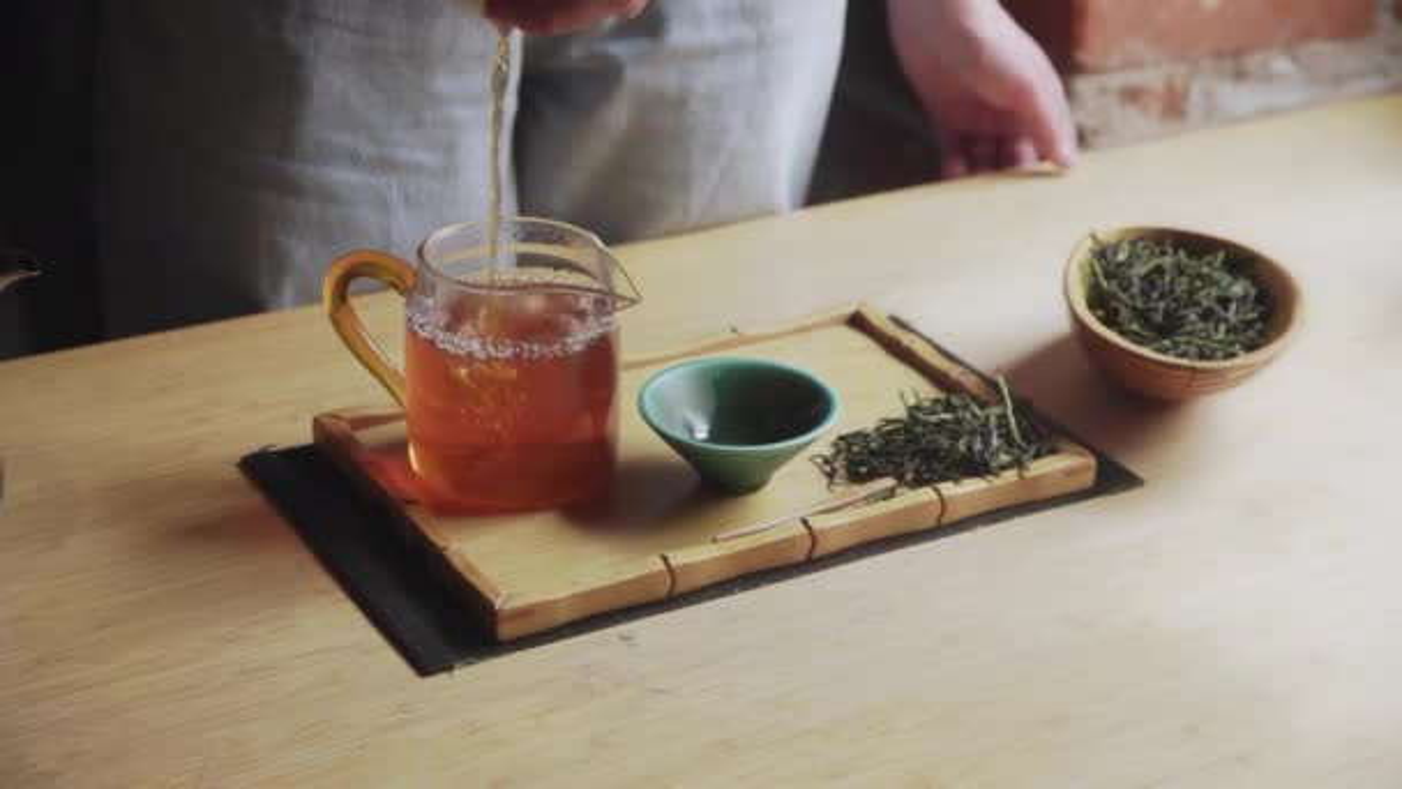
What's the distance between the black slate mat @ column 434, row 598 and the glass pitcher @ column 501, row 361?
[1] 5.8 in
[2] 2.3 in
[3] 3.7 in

3

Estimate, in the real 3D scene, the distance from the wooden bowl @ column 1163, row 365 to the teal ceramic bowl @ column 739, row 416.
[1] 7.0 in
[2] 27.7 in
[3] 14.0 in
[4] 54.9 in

1

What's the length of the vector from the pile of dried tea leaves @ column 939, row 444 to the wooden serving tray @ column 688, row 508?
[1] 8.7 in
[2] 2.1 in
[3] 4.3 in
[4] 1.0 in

3

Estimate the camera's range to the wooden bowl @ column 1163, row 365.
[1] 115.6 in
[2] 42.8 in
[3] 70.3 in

2

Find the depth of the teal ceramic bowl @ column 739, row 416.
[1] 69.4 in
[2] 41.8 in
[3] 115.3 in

2

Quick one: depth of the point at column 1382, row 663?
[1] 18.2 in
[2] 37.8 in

2

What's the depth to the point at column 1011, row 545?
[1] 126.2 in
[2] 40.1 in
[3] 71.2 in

2

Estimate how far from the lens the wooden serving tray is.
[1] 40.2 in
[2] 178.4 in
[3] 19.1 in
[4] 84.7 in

1

